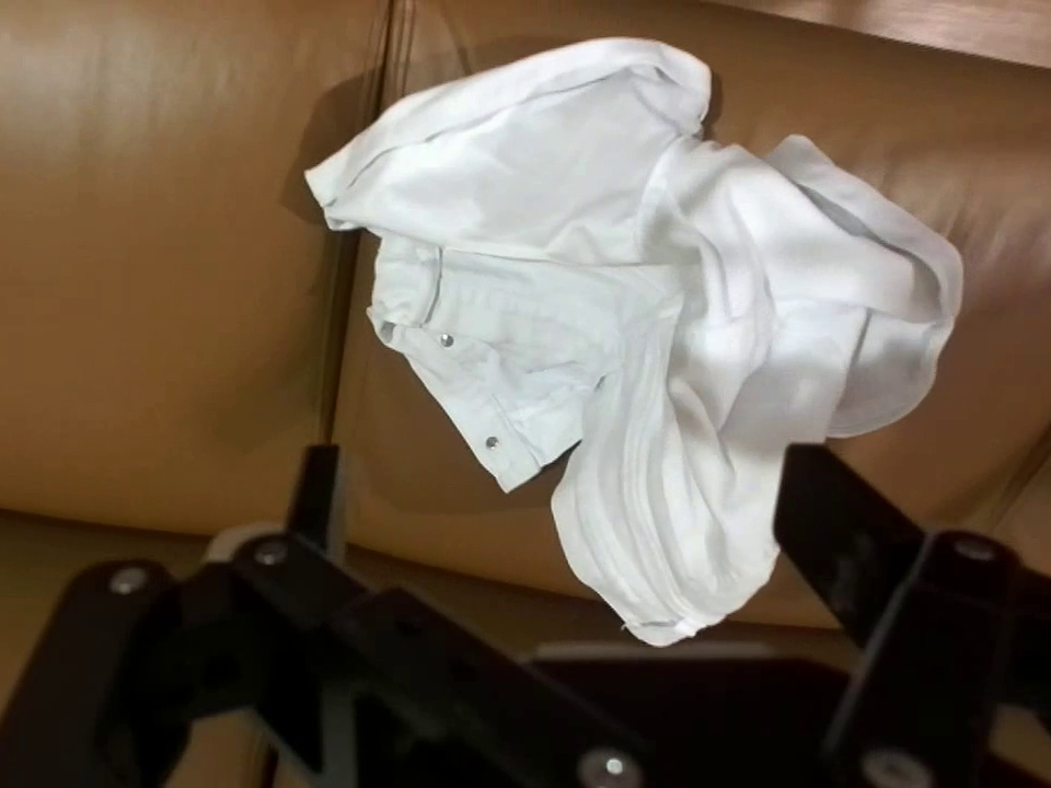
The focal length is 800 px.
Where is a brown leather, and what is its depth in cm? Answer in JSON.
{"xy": [39, 275], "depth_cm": 59.2}
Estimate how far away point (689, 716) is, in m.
0.087
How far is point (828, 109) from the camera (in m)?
0.527
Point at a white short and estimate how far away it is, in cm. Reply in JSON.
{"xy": [694, 263], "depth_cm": 37.7}
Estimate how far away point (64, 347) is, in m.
0.625
